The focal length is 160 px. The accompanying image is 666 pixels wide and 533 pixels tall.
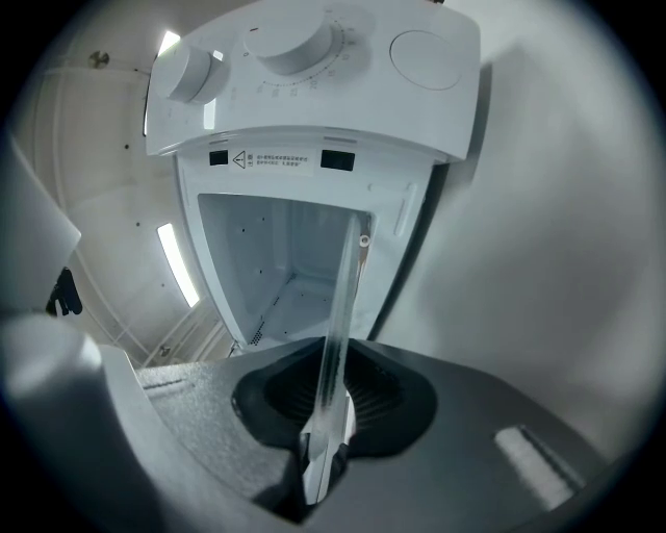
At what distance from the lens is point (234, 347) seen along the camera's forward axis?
0.23 m

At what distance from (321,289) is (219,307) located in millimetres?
227

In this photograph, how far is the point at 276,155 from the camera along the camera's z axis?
0.09m

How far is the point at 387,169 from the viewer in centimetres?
8.6

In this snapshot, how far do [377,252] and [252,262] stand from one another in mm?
207

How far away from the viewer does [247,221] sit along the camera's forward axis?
0.21 metres

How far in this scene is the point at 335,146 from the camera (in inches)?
3.25

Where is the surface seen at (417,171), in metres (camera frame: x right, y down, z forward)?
(0.050, -0.057, 0.083)

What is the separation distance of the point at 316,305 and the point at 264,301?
0.365 ft

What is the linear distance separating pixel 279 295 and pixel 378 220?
298mm

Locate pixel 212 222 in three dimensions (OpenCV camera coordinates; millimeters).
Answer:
(-135, -44, 141)

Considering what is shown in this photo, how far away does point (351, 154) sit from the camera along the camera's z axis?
0.08 metres

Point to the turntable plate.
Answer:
[336,333]

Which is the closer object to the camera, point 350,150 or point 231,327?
point 350,150

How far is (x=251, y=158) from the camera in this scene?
3.60 inches

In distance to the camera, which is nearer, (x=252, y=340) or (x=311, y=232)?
(x=252, y=340)

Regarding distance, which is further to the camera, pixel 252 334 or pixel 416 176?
pixel 252 334

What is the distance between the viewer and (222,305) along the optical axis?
0.20m
